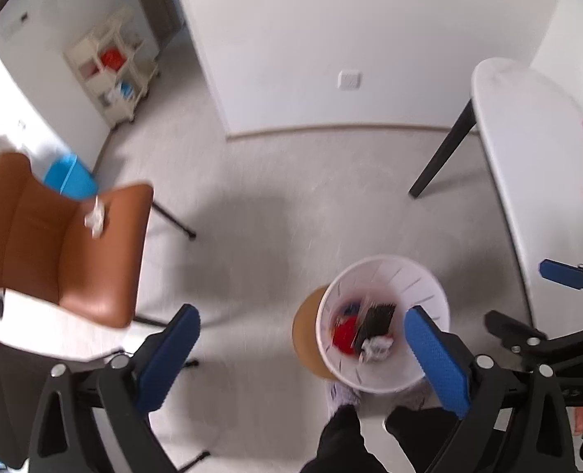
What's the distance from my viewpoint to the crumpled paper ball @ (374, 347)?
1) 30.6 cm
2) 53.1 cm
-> 2
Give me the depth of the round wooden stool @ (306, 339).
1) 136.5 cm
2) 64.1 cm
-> 2
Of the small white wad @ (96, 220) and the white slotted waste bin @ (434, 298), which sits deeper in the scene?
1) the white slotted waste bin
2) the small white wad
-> 2
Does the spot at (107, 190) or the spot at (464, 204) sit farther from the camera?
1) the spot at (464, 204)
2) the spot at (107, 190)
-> 2
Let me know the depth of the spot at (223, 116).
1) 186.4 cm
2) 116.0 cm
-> 2
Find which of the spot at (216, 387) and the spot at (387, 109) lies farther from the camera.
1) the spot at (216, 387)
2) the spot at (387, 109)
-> 2
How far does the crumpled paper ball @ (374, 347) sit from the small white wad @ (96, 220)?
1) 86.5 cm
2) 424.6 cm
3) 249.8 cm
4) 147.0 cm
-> 1
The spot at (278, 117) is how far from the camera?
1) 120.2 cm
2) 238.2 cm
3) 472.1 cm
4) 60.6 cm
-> 1
